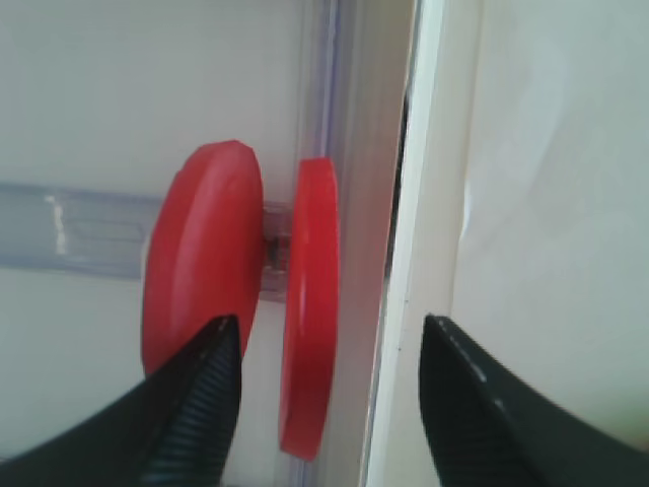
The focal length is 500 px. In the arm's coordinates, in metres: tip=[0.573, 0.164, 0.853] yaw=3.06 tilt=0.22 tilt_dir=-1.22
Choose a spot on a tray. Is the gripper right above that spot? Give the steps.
Tray: pixel (355, 254)
Going straight down, the gripper lands at: (329, 336)
Error right in the image: about 0.005 m
Error up in the image: about 0.003 m
Image right, in the arm's axes = (cos(yaw), sin(yaw)) = (cos(3.06), sin(3.06)) = (-0.997, 0.082)
Image up, in the arm's axes = (-sin(yaw), cos(yaw)) = (-0.082, -0.997)
Move = error right * image right + error up * image up = 0.005 * (-0.997, 0.082) + 0.003 * (-0.082, -0.997) = (-0.005, -0.003) m
Target = tip + move = (0.573, 0.164) + (-0.005, -0.003) = (0.568, 0.161) m
Distance to move = sqrt((-0.005)^2 + (-0.003)^2) = 0.006 m
Lined up (within 0.02 m)? 0.006 < 0.02, so yes
